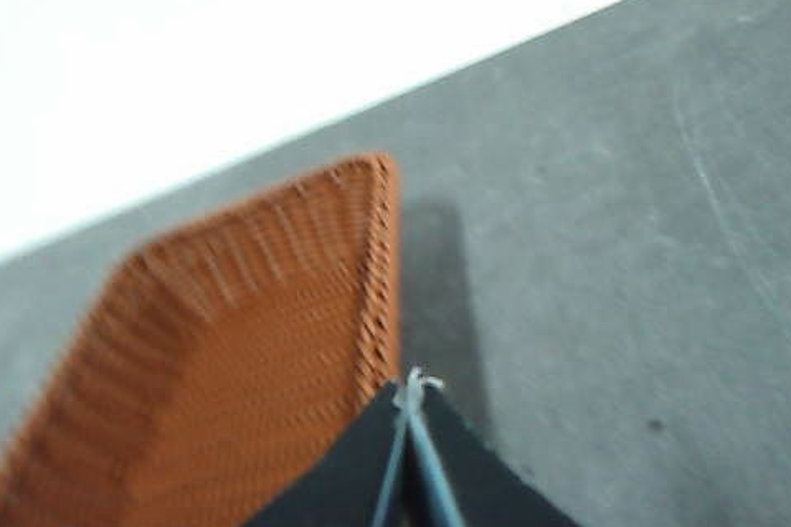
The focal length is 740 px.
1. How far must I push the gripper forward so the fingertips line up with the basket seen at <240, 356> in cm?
26.5 cm
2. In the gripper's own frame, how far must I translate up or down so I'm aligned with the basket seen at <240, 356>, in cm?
13.9 cm down
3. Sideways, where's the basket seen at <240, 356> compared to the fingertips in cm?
10.1 cm left
